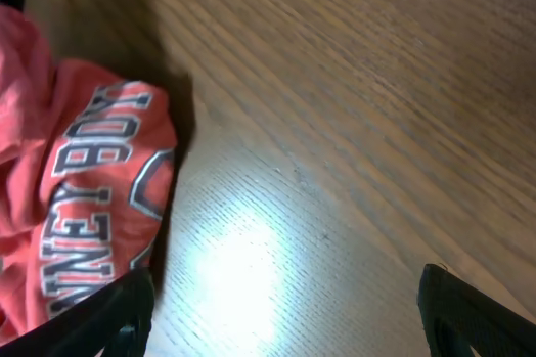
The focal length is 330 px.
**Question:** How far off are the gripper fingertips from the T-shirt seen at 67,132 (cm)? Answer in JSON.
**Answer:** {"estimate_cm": 21.3}

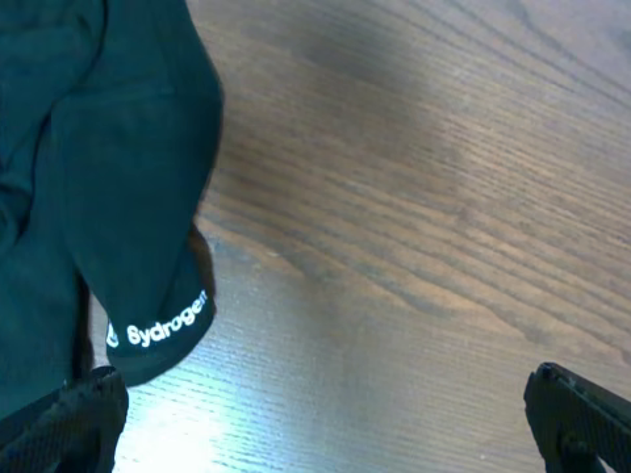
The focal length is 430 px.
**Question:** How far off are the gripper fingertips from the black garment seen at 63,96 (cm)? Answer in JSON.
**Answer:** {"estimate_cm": 23.8}

